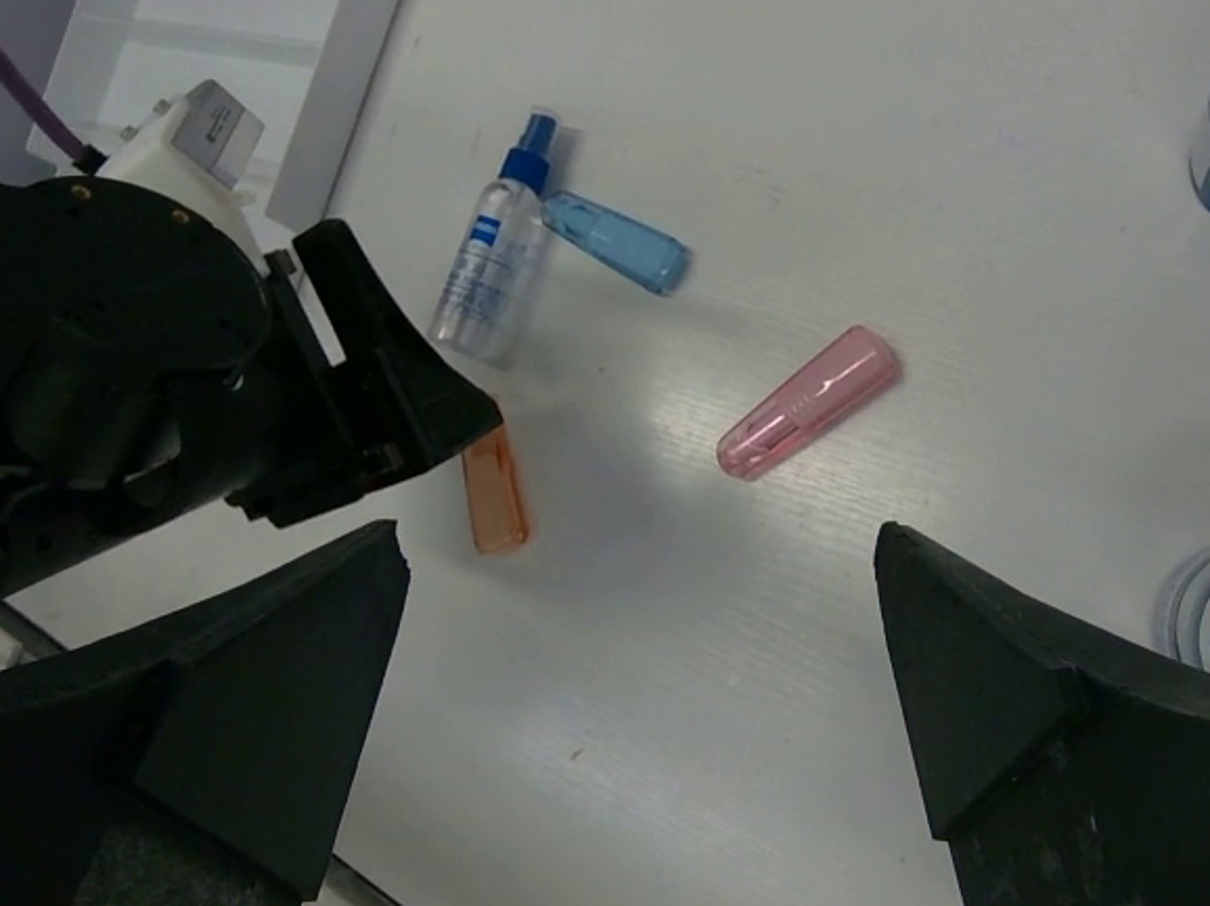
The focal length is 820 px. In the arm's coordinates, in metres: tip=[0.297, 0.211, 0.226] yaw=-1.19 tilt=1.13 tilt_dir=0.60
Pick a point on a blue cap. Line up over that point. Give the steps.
Blue cap: pixel (528, 160)
Spot straight below the gripper: (871, 583)
Error right in the image ≈ -0.153 m
Error up in the image ≈ 0.209 m
Image right, in the arm's axes = (cos(yaw), sin(yaw)) = (cos(-1.19), sin(-1.19)) = (0.372, -0.928)
Image up, in the arm's axes = (-sin(yaw), cos(yaw)) = (0.928, 0.372)
Move = error right · image right + error up · image up = -0.153 · (0.372, -0.928) + 0.209 · (0.928, 0.372) = (0.137, 0.220) m
Target = tip + move = (0.297, 0.211) + (0.137, 0.220) = (0.434, 0.431) m
Distance to move = √(0.137² + 0.220²) = 0.259 m
Already lined up (within 0.02 m)? 0.259 ≥ 0.02, so no
